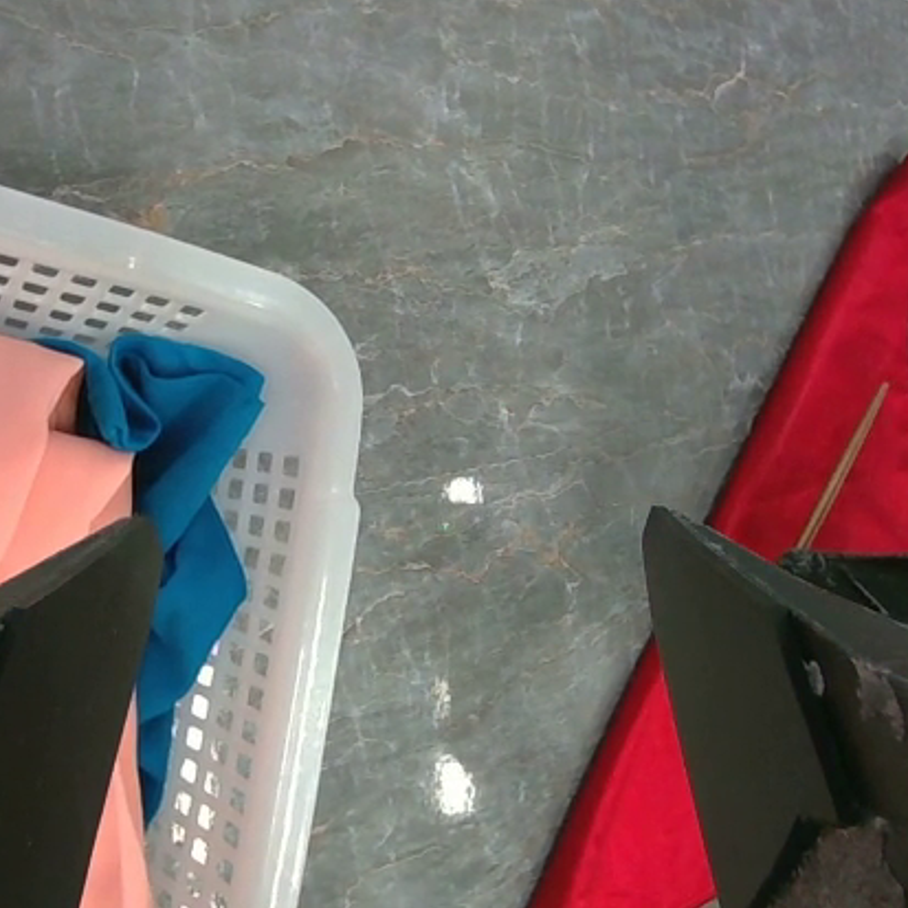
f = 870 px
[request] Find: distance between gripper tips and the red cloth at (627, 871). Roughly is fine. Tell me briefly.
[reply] Around 17 inches, I'd say.
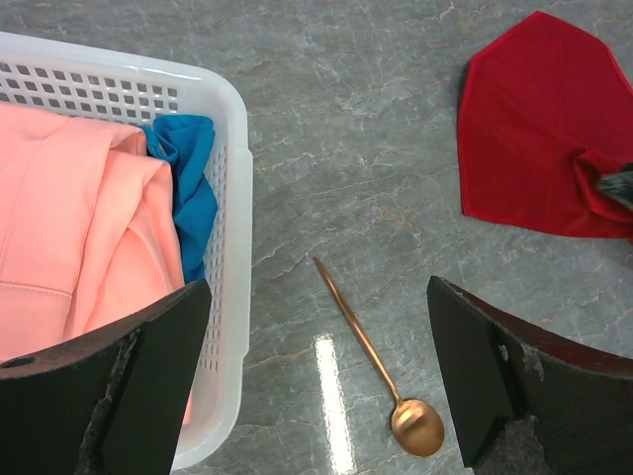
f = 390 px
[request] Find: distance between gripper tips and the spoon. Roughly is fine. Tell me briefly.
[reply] Around 11 inches, I'd say.
